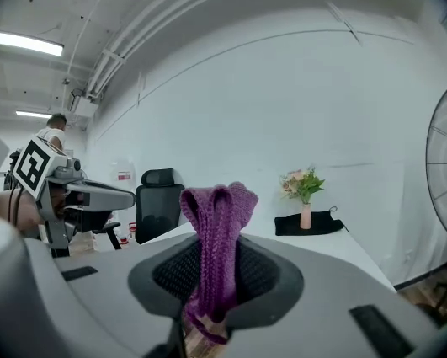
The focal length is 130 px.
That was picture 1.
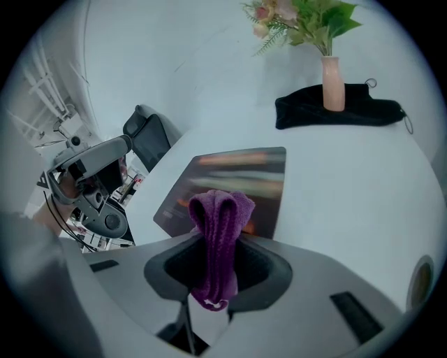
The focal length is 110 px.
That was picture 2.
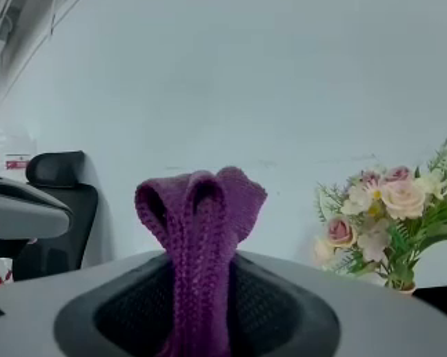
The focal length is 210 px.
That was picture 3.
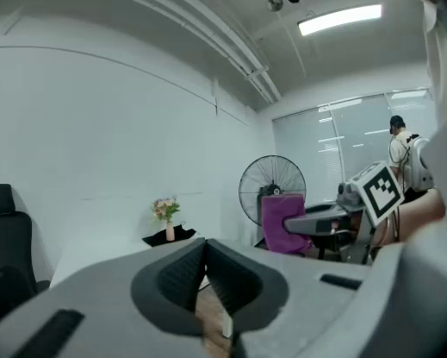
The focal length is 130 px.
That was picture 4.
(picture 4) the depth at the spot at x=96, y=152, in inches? 23.5 inches
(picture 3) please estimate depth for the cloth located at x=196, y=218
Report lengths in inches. 3.7 inches
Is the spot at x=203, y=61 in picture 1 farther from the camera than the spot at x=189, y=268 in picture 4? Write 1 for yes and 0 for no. 1
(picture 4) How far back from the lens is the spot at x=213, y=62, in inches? 68.1 inches
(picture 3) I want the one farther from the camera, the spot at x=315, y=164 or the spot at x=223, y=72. the spot at x=223, y=72
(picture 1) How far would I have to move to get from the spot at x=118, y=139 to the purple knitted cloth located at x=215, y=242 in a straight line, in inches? 98.0 inches
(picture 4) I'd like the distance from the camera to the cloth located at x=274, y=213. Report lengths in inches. 8.4 inches
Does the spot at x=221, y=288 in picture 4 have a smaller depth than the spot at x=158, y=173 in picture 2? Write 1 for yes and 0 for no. 1
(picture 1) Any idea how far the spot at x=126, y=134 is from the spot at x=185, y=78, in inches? 50.2 inches
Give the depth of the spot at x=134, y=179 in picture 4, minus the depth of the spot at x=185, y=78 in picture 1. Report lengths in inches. -10.3 inches
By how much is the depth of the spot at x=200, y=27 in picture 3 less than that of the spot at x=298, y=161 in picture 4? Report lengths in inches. 69.2 inches
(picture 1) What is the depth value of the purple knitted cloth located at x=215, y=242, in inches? 3.8 inches
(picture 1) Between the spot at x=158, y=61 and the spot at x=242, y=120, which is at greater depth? the spot at x=158, y=61
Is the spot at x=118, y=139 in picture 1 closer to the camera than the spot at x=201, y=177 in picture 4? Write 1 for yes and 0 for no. 0
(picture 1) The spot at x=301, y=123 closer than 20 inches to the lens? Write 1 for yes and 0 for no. 0
